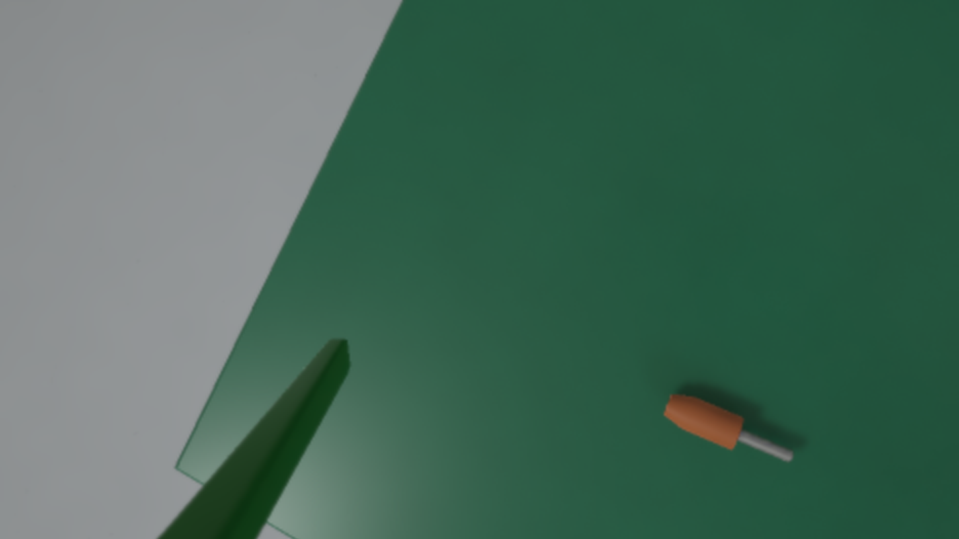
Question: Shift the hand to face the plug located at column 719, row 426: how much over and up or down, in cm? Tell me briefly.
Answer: Go 2.3 cm to the right and 10.0 cm down.

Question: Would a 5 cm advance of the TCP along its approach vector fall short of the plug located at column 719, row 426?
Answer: Yes.

